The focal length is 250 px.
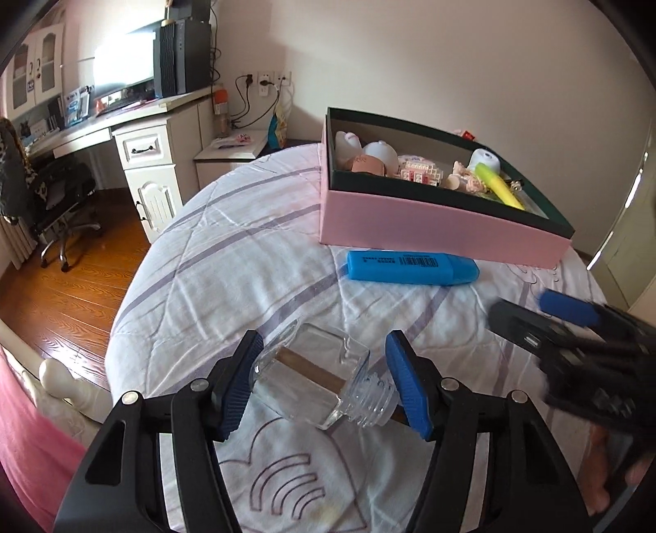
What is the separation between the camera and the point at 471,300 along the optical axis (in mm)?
162

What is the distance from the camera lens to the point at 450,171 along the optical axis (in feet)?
1.086

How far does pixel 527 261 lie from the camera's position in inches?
7.87

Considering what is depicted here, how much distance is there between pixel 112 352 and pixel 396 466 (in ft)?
0.544

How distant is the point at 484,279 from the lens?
18.0 cm

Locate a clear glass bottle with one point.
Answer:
(312, 386)

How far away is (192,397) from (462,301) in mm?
171

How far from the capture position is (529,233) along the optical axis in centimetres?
17.4

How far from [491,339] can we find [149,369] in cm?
20.9

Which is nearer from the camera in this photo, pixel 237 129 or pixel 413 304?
pixel 413 304

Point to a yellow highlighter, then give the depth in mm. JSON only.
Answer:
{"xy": [502, 187], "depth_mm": 205}

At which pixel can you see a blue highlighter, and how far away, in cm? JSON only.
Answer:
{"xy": [412, 267], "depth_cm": 16.1}

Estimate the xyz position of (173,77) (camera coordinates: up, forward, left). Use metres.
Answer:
(0.810, 0.687, 0.626)

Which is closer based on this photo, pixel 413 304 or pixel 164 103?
pixel 413 304

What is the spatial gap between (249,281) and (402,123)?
0.326 metres

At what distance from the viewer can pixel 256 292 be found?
0.145m

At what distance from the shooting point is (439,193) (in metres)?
0.157

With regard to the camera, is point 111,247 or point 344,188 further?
point 111,247

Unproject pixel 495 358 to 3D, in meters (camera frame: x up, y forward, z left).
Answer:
(-0.058, 0.128, -0.113)

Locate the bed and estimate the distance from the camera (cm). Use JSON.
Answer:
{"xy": [230, 254], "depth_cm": 16.3}

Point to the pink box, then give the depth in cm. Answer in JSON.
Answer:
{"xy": [431, 226], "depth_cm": 17.5}

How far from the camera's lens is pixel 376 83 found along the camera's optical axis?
1.002 m
